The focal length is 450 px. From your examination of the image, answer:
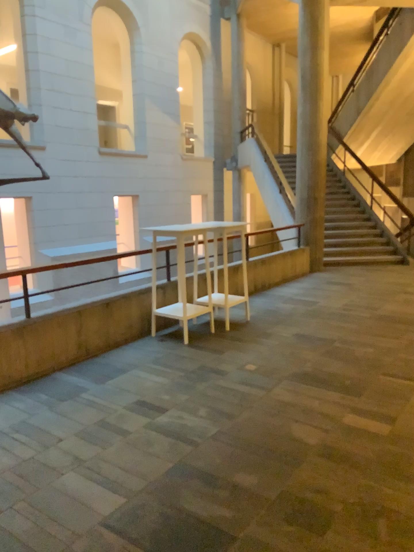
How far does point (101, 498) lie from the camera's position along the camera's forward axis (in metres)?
2.29

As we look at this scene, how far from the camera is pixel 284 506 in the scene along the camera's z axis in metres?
2.20

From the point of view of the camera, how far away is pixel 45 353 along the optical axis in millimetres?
3949

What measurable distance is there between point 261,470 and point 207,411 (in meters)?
0.74

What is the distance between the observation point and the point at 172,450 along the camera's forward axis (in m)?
2.69

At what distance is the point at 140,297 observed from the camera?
15.8ft

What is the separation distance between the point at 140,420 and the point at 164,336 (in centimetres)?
178

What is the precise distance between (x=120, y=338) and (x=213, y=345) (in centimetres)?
97

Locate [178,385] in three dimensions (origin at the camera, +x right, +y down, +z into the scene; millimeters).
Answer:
(-217, 926, 3598)

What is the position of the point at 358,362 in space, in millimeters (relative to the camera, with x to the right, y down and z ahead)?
(1342, 816, 3984)

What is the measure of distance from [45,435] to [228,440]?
1176mm

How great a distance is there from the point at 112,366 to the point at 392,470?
2.45 metres

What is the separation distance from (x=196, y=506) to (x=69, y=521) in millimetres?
606

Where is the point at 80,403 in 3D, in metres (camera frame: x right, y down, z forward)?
(-0.94, 0.99, 3.34)

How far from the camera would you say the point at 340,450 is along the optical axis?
2.65m

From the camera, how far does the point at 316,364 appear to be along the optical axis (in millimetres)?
3967

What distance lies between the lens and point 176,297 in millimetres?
4777

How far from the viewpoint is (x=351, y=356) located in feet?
13.6
